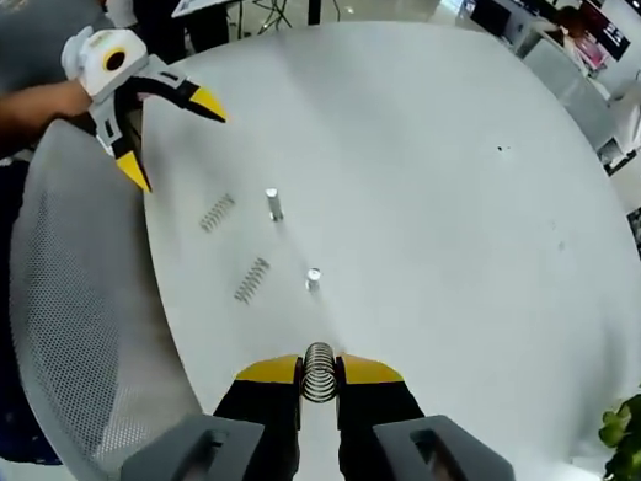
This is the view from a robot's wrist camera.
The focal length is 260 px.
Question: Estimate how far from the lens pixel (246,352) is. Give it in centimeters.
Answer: 25.2 centimeters

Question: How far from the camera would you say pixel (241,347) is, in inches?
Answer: 10.0 inches

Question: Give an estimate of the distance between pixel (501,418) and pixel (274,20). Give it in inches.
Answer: 84.0 inches

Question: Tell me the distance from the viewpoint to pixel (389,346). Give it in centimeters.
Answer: 26.2 centimeters

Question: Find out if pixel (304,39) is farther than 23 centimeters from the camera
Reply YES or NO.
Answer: YES

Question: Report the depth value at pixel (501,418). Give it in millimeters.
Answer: 227 millimeters

